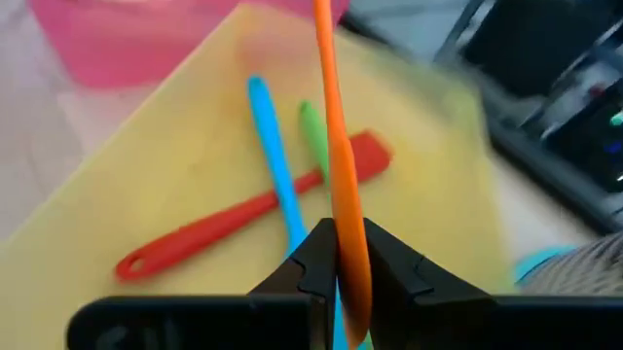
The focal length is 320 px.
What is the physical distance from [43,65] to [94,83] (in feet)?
0.132

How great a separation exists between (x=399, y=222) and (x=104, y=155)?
202 mm

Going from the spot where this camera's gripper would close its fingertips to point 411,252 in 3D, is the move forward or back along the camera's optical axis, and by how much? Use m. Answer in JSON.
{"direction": "back", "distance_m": 0.032}

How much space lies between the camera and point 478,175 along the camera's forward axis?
0.282 metres

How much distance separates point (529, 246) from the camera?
246 mm

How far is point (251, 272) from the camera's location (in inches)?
7.06

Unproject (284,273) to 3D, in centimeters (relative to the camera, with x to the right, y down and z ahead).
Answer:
(-0.6, 2.0, 6.7)

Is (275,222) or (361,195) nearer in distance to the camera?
(275,222)

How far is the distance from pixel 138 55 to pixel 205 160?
0.093 metres

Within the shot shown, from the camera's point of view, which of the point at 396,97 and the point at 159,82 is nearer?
the point at 159,82

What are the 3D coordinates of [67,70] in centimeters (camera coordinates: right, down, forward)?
(-17.8, -7.7, 22.8)

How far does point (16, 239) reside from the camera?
0.516 feet

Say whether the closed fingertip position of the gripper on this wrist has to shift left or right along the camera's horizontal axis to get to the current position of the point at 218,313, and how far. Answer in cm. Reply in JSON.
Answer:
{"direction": "left", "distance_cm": 2.1}

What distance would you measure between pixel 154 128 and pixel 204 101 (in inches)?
1.79

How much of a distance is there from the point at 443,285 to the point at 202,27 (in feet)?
0.807

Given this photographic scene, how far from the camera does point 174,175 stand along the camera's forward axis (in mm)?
204

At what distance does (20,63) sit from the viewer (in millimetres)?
224

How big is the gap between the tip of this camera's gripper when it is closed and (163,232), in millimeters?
119

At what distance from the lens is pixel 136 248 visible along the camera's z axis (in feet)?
0.559

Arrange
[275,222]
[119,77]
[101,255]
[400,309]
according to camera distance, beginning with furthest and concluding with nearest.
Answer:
[119,77] > [275,222] > [101,255] > [400,309]

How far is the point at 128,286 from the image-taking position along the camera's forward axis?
0.519 ft

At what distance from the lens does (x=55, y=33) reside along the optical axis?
220 millimetres

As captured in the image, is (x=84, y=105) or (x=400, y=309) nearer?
(x=400, y=309)

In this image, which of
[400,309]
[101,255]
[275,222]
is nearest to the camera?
[400,309]

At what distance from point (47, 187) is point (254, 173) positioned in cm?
11.8

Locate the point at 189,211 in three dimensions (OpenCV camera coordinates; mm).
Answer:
(-75, 21, 191)

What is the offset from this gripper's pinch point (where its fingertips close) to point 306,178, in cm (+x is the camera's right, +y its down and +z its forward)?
(-1.5, -1.7, 11.3)
